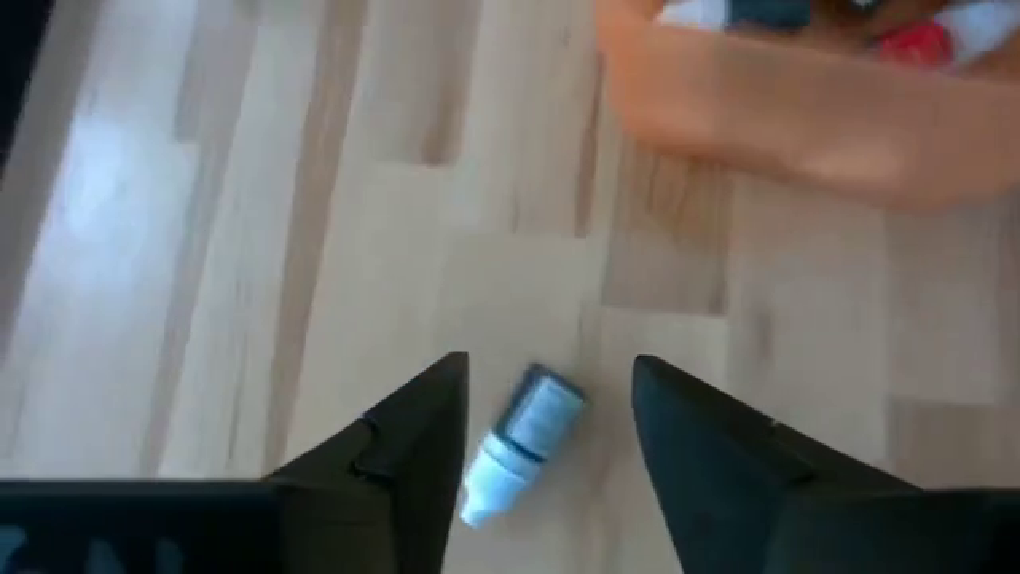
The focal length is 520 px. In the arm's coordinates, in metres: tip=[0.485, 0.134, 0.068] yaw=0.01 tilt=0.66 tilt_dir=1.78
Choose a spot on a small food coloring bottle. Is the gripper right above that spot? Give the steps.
Small food coloring bottle: at (526, 434)
Spot straight below the gripper: (571, 399)
Error right in the picture ≈ -0.012 m
Error up in the picture ≈ -0.010 m
Picture right, in the arm's axes = (cos(yaw), sin(yaw)) = (cos(0.01), sin(0.01)) = (1.000, 0.010)
Picture up, in the arm's axes = (-sin(yaw), cos(yaw)) = (-0.010, 1.000)
Move = error right × picture right + error up × picture up = -0.012 × (1.000, 0.010) + (-0.010) × (-0.010, 1.000) = (-0.012, -0.010) m
Goal = tip + move = (0.485, 0.134) + (-0.012, -0.010) = (0.473, 0.124) m
Distance to move = √((-0.012)² + (-0.010)²) = 0.016 m
Lined up (within 0.02 m)? 0.016 < 0.02, so yes
